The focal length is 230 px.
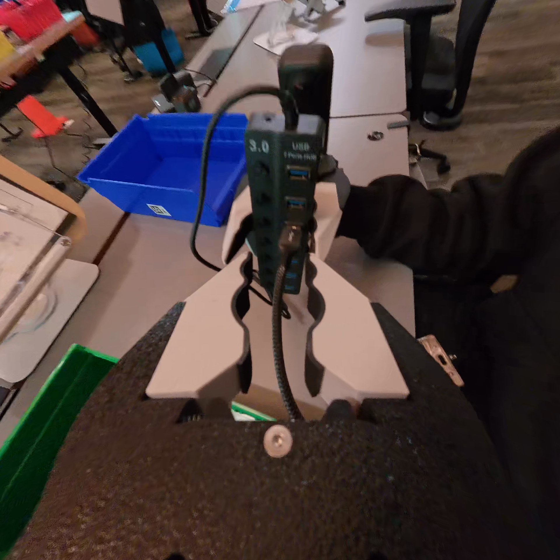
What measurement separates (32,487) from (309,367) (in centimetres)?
39.2

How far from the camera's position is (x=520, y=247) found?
0.955 ft

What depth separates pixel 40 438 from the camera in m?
0.26

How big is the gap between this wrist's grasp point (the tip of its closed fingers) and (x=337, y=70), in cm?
82.1

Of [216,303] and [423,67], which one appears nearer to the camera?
[216,303]

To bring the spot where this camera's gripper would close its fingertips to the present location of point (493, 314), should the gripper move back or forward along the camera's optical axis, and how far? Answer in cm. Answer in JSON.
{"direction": "forward", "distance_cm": 12.8}

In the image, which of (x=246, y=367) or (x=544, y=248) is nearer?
(x=246, y=367)

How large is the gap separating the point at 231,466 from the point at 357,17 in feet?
4.26

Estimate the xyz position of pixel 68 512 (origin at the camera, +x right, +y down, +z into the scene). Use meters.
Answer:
(-0.038, 0.042, 0.042)

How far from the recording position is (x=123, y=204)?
1.652 feet

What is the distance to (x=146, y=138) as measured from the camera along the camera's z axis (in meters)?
0.56

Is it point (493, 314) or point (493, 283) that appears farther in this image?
point (493, 283)

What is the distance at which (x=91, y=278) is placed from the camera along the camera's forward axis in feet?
1.51

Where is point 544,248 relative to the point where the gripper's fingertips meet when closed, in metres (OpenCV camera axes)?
(0.278, -0.019, 0.094)

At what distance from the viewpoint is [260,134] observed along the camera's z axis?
130 millimetres

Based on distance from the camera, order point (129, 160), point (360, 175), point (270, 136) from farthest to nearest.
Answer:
point (129, 160) > point (360, 175) > point (270, 136)

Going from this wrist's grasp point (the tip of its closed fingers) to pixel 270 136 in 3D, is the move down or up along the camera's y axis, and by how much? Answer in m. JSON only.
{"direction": "up", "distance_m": 0.065}

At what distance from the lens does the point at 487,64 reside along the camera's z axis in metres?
1.79

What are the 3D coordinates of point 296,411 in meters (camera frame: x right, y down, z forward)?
(0.007, 0.058, 0.103)

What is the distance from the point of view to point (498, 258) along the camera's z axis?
0.31 meters

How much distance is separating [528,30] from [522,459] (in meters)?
3.29

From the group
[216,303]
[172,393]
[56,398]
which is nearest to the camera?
[172,393]

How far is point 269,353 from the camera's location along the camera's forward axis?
0.34 metres

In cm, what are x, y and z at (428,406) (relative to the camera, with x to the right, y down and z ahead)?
(3.8, 3.2, 6.0)

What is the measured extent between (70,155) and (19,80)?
1149 mm

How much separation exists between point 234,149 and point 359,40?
0.65m

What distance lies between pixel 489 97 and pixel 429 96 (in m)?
1.23
